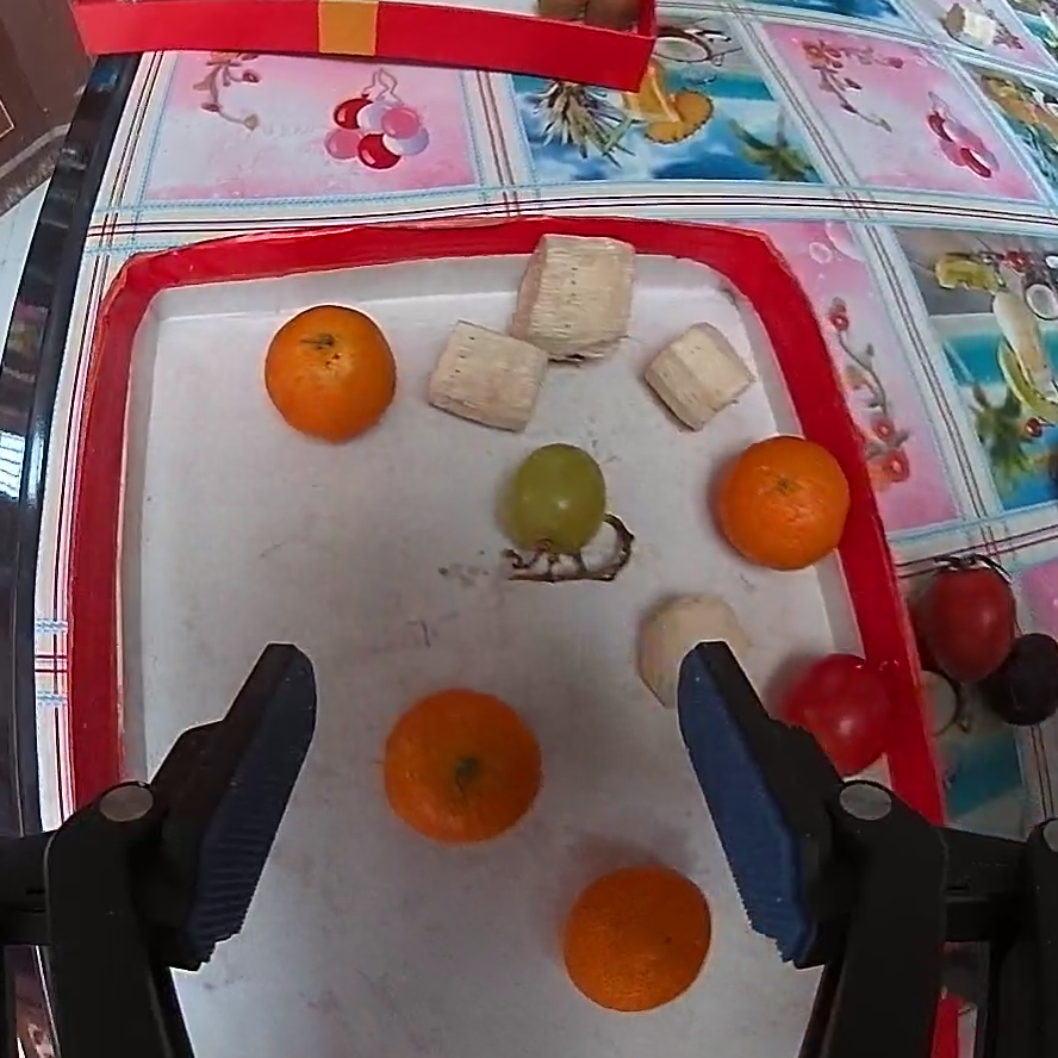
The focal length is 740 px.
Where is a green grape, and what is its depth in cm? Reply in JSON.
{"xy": [556, 496], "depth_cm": 17.9}
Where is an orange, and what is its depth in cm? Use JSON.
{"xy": [464, 766], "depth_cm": 14.4}
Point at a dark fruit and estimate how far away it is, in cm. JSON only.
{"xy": [1025, 679], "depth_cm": 17.3}
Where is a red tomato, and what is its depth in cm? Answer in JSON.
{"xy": [838, 708], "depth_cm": 16.1}
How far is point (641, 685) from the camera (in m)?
0.184
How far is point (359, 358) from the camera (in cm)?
18.2
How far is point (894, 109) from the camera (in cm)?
30.3
